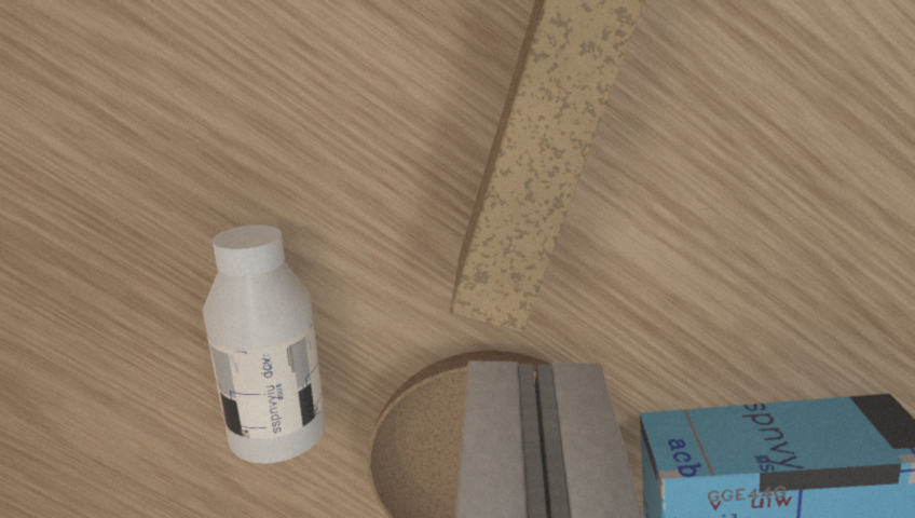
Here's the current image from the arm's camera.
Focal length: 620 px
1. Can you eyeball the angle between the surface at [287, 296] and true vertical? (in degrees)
21°.
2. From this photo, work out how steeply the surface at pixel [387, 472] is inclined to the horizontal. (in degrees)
68°.
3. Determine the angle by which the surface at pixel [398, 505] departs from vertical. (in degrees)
10°.
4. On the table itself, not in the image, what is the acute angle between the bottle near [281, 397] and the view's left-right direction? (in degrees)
89°.
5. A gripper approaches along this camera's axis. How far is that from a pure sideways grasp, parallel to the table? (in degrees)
66°.
